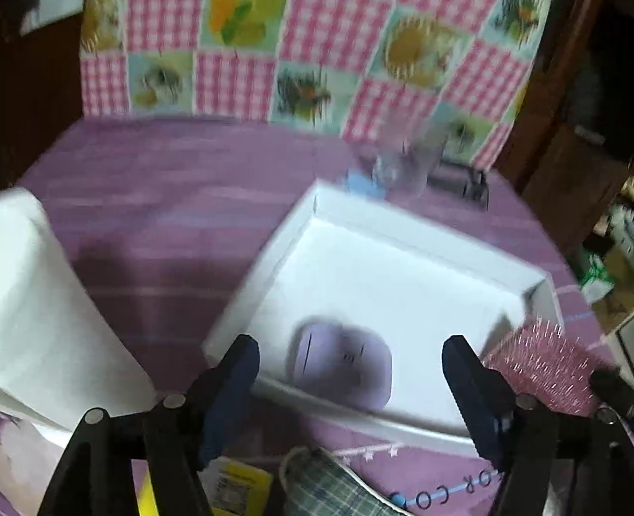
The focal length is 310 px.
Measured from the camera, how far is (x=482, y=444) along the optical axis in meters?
0.07

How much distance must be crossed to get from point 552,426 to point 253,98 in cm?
48.9

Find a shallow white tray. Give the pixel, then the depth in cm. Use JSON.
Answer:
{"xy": [422, 227], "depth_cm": 28.0}

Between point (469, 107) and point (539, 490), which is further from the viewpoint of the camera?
point (469, 107)

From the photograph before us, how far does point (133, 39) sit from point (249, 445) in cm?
51.9

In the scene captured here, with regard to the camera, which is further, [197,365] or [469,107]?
[469,107]

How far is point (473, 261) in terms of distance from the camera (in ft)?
0.91

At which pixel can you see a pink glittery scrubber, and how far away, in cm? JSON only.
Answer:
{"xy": [542, 367], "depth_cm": 17.9}

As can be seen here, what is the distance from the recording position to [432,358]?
0.22 meters

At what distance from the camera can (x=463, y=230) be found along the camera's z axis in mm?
347

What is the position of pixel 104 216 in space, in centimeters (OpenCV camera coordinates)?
(-23.3, -4.4, 27.4)

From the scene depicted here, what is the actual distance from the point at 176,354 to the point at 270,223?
158 millimetres

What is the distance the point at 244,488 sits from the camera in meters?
0.13

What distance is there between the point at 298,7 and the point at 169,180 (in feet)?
0.89

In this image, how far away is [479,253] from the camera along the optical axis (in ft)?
0.89

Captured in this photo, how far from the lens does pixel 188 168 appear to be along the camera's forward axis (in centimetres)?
34.8

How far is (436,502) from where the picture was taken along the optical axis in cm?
14.1

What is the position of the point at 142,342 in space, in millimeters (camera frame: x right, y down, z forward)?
(-131, 61, 195)

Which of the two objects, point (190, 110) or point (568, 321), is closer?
point (568, 321)

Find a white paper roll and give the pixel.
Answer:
(18,303)

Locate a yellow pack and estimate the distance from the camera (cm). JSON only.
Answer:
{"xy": [237, 499], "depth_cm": 12.2}
